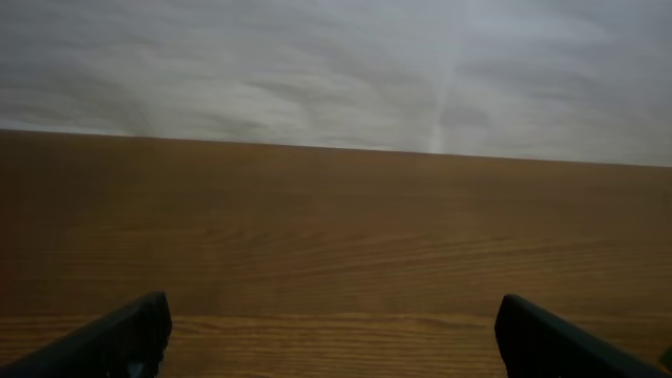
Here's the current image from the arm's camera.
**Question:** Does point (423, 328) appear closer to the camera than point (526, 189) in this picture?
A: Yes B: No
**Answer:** A: Yes

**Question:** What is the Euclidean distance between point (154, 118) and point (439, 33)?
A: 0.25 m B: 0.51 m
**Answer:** B: 0.51 m

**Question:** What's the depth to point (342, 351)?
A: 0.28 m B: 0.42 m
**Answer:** A: 0.28 m

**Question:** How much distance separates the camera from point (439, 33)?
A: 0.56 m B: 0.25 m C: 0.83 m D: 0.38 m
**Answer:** A: 0.56 m

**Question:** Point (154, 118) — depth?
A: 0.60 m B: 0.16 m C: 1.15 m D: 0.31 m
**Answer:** A: 0.60 m

